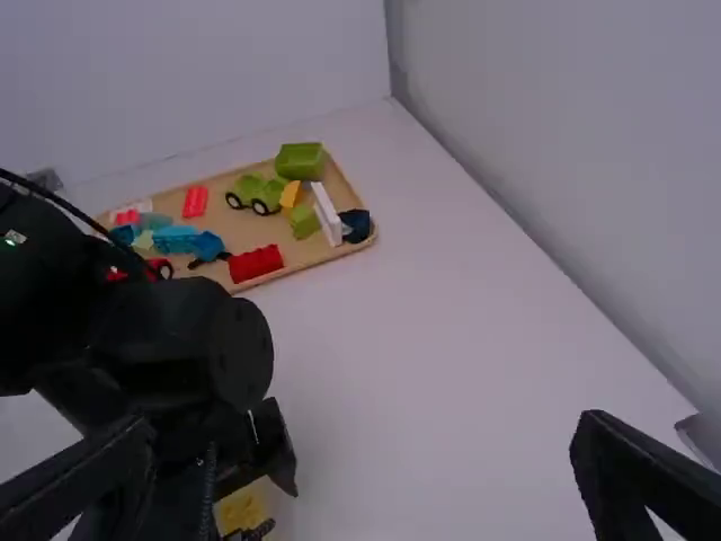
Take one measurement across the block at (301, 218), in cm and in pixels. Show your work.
True size ≈ 4.1 cm
Edge pixels: (296, 206), (310, 235)
Size in pixels = √((310 − 296)² + (235 − 206)²) = 32 px
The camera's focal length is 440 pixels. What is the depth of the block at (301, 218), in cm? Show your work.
Depth = focal length × true size / size in pixels = 440 × 4.1 / 32 = 56.4 cm
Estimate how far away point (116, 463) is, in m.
0.081
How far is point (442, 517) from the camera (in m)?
0.345
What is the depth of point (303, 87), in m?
0.806
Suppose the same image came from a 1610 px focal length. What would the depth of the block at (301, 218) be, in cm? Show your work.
Depth = focal length × true size / size in pixels = 1610 × 4.1 / 32 = 206.3 cm
